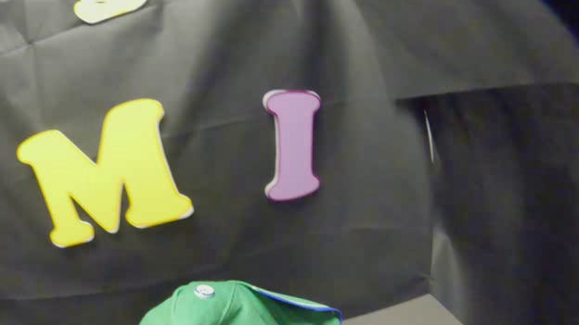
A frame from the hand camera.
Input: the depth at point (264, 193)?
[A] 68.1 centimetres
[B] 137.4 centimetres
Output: A
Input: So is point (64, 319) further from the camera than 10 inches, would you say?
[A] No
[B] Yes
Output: B
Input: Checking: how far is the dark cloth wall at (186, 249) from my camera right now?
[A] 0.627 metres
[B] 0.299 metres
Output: A
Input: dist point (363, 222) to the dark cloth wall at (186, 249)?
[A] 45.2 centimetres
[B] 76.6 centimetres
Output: A
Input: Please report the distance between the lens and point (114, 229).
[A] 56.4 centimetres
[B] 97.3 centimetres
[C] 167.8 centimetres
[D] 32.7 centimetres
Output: A
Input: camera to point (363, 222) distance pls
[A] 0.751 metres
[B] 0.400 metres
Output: A
